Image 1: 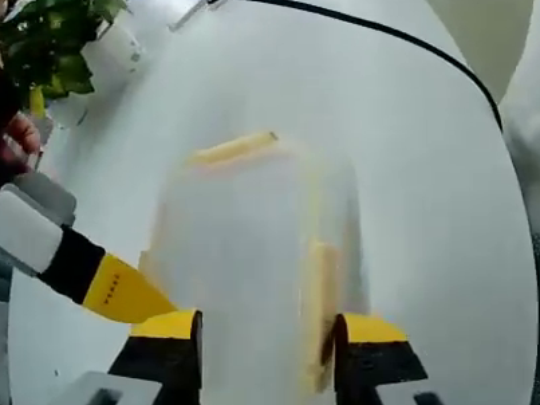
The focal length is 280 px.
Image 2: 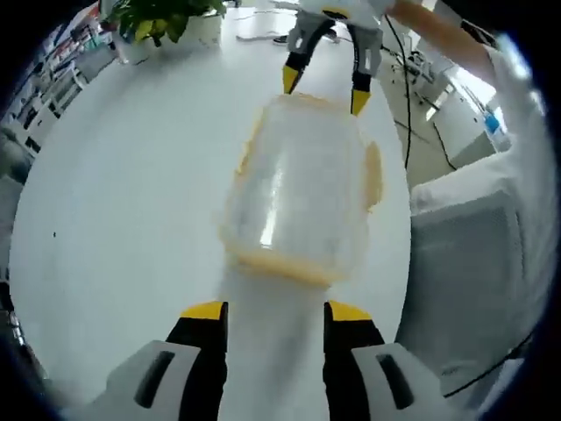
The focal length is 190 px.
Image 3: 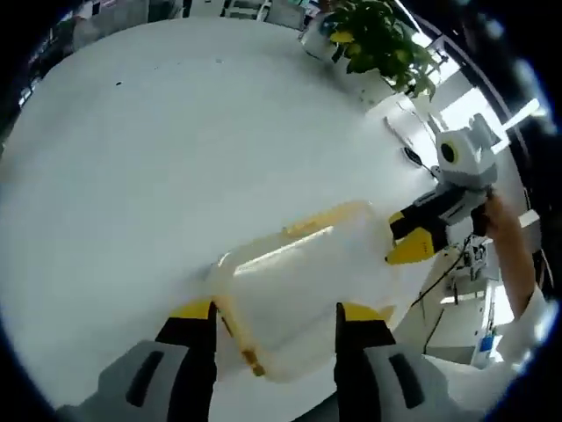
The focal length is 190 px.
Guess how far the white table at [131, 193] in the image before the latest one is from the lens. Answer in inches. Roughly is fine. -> approx. 8in
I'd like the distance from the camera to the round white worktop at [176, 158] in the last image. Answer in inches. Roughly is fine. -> approx. 7in
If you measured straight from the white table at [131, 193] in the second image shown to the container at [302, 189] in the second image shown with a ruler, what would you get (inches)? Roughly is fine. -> approx. 9in
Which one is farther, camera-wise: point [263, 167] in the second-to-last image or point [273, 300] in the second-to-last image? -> point [263, 167] in the second-to-last image
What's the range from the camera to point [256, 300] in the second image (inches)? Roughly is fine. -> approx. 7in
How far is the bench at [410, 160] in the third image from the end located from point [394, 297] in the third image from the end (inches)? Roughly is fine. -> approx. 4in
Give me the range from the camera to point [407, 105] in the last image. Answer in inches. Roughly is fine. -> approx. 33in
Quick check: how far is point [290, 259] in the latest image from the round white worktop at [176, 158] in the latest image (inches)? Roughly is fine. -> approx. 7in
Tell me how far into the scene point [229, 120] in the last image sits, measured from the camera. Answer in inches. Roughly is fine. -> approx. 9in
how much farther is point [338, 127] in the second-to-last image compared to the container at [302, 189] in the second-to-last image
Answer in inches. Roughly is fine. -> approx. 2in
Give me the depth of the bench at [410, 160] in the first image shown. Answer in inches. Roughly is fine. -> approx. 7in
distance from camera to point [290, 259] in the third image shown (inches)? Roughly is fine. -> approx. 8in
